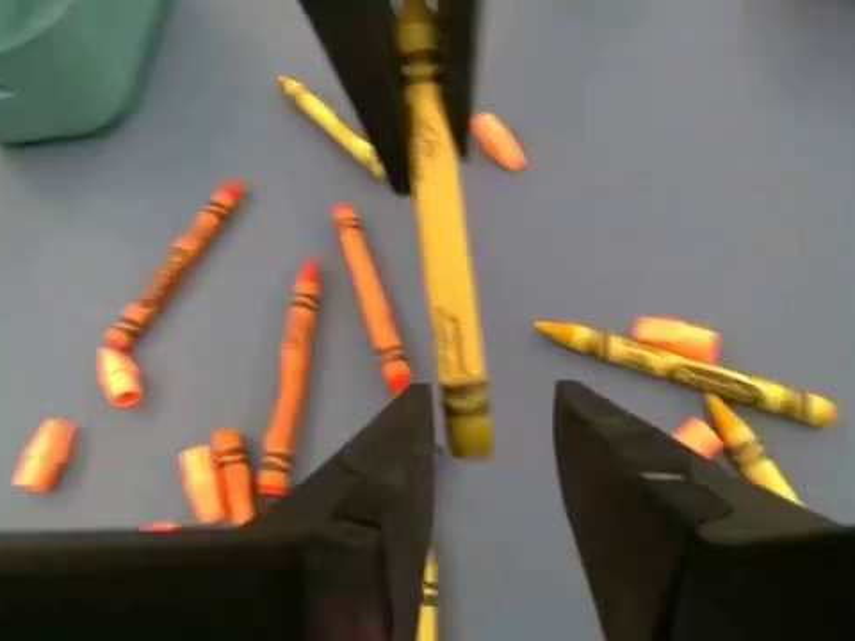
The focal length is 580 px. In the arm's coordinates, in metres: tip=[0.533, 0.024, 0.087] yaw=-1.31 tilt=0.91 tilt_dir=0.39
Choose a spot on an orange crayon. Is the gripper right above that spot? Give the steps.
Orange crayon: at (282, 460)
Where the gripper would land: (492, 415)
Gap right in the picture ≈ -0.076 m
Gap up in the picture ≈ 0.019 m (as if seen from straight overhead; perspective puts the point's pixel below the landing spot)
Picture right, in the arm's axes = (cos(yaw), sin(yaw)) = (cos(-1.31), sin(-1.31)) = (0.258, -0.966)
Picture up, in the arm's axes = (-sin(yaw), cos(yaw)) = (0.966, 0.258)
Move = gap right * picture right + gap up * picture up = -0.076 * (0.258, -0.966) + 0.019 * (0.966, 0.258) = (-0.001, 0.078) m
New position = tip + move = (0.533, 0.024) + (-0.001, 0.078) = (0.532, 0.102) m
Length of the move = sqrt((-0.001)^2 + 0.078^2) = 0.078 m
Lined up (within 0.02 m)? 0.078 >= 0.02, so no
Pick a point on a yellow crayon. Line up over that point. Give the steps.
Yellow crayon: at (761, 392)
Where the gripper would land: (492, 415)
Gap right in the picture ≈ 0.078 m
Gap up in the picture ≈ 0.032 m
Picture right, in the arm's axes = (cos(yaw), sin(yaw)) = (cos(-1.31), sin(-1.31)) = (0.258, -0.966)
Picture up, in the arm's axes = (-sin(yaw), cos(yaw)) = (0.966, 0.258)
Move = gap right * picture right + gap up * picture up = 0.078 * (0.258, -0.966) + 0.032 * (0.966, 0.258) = (0.051, -0.067) m
New position = tip + move = (0.533, 0.024) + (0.051, -0.067) = (0.584, -0.043) m
Length of the move = sqrt(0.051^2 + (-0.067)^2) = 0.084 m
Lined up before the move (within 0.02 m)? 0.084 >= 0.02, so no
